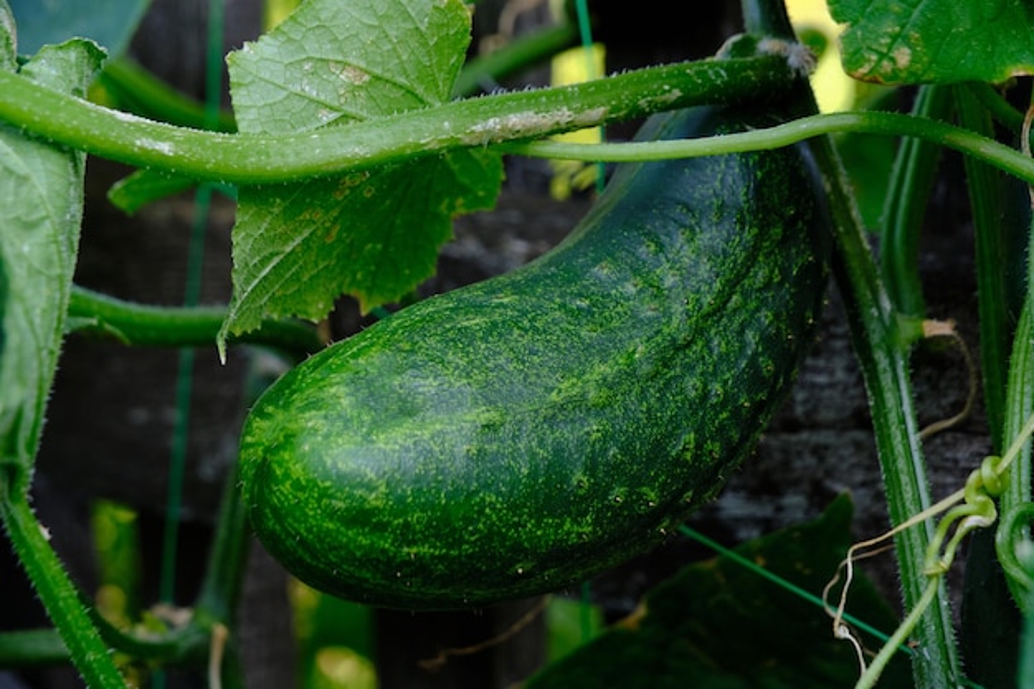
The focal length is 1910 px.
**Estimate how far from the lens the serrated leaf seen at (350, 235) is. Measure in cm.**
45.4 cm.

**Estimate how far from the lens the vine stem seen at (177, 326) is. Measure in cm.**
52.7 cm.

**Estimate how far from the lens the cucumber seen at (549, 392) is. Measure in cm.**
41.5 cm.

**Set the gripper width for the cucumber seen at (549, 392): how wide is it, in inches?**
2.7 in.

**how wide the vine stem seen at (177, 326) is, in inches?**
0.4 in.

